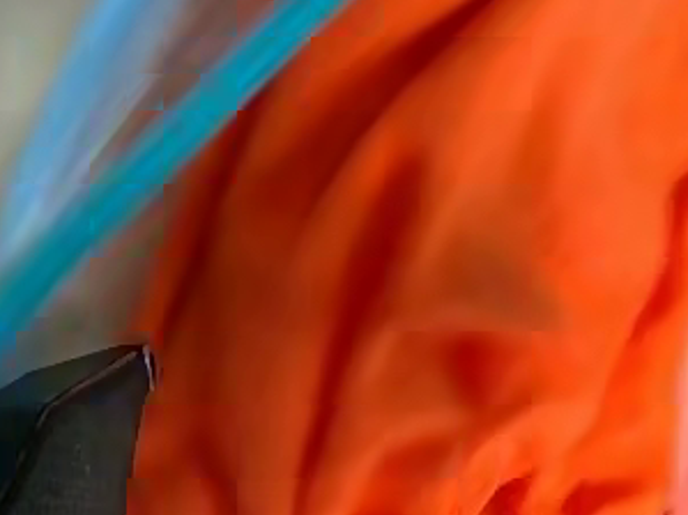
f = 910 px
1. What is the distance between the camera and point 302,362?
10.9 centimeters.
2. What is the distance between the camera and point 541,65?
11.7 centimeters.
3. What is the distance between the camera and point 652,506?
13.0 centimeters.
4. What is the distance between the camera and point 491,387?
11.5 centimeters.
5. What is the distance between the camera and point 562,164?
12.1 centimeters.
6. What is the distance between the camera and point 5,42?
12.1 centimeters.
